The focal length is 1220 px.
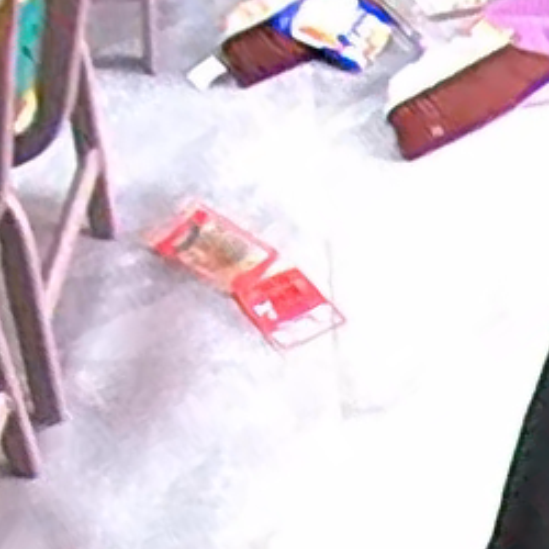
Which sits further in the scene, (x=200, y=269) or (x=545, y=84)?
(x=545, y=84)

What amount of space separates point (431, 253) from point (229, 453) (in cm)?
39.0

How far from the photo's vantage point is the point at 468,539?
1349mm

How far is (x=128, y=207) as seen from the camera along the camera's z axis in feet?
5.346

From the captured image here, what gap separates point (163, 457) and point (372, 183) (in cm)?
48.8

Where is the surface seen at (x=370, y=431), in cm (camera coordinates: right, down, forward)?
(11.0, 18.2, 139.8)

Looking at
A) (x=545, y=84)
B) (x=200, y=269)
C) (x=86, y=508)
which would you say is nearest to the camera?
(x=86, y=508)

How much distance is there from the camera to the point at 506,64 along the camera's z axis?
5.922 ft

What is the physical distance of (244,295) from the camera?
1.527 m

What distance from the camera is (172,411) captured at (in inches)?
55.31

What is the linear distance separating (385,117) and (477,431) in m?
0.505

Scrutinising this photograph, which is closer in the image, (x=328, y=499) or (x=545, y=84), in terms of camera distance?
(x=328, y=499)

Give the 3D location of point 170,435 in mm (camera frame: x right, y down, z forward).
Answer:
(-118, 183, 1382)

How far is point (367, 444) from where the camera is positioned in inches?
54.51

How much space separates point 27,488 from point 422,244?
1.929ft

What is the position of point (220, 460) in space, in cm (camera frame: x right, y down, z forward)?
(-6.1, 21.0, 137.2)

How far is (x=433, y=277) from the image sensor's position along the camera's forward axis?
1.540m

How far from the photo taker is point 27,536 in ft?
4.207

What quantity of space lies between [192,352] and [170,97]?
1.429 ft

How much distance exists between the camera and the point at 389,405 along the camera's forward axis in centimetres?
142.1

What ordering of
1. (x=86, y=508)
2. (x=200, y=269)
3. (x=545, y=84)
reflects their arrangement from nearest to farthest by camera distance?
(x=86, y=508)
(x=200, y=269)
(x=545, y=84)

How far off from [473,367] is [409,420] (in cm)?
11.0

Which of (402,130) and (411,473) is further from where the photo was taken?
(402,130)
